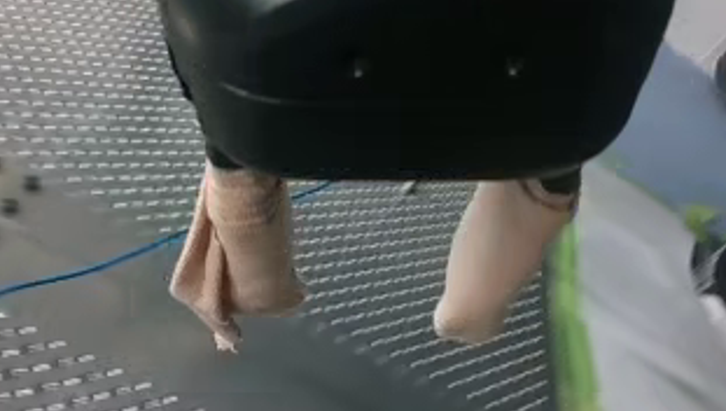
* **which farther the spot at (407, 314) or the spot at (685, 96):** the spot at (685, 96)
* **Euclidean the spot at (304, 183)–the spot at (407, 314):** 166mm
* **which farther the spot at (334, 304) or the spot at (304, 183):** the spot at (304, 183)
* **the spot at (52, 288) observed depth:** 466mm
* **farthest of the spot at (566, 402) and the spot at (304, 353):** the spot at (566, 402)
* **measured distance the spot at (566, 402) to the spot at (334, 304):** 254mm
